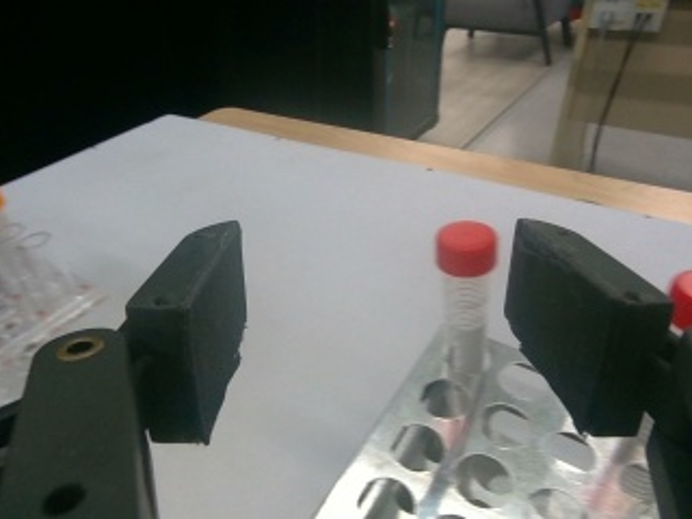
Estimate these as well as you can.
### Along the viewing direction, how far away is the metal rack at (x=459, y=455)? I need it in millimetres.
160 millimetres.

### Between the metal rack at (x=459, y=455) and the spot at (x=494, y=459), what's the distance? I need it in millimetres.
11 millimetres.

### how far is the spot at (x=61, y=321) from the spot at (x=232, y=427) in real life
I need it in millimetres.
103 millimetres.

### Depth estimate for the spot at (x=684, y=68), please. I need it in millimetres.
1261 millimetres.

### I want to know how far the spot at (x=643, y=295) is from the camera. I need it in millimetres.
72 millimetres.

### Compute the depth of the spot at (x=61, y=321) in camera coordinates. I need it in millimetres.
230 millimetres.

